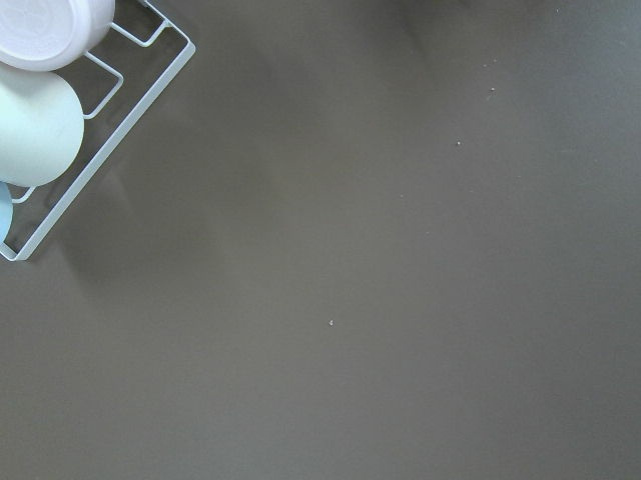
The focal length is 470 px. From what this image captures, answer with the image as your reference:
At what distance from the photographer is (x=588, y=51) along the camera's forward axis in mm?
358

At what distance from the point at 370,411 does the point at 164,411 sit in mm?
168

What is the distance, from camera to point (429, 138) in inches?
14.45

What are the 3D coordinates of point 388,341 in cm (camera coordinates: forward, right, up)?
(37.1, 5.3, -7.9)

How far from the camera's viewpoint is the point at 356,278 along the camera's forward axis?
0.372 m

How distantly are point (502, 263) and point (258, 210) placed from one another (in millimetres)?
197

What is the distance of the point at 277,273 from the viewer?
37.6 cm

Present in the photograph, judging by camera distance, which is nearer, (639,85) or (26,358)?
(639,85)

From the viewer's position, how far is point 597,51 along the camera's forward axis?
0.358m

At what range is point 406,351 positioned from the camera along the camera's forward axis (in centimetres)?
37.0

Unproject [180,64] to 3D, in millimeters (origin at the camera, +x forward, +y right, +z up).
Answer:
(377, -114, 145)

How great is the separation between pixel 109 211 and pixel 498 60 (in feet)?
1.098

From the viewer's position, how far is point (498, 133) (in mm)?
363

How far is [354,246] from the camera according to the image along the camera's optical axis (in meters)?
0.372

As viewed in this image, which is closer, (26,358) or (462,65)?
(462,65)

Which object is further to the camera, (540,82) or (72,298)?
(72,298)

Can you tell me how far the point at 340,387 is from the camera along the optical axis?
0.374 meters

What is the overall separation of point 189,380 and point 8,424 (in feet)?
0.537

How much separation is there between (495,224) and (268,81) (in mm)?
213

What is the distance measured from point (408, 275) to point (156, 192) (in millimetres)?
215

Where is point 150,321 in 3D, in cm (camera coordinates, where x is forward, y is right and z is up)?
(38.4, -14.0, -6.5)
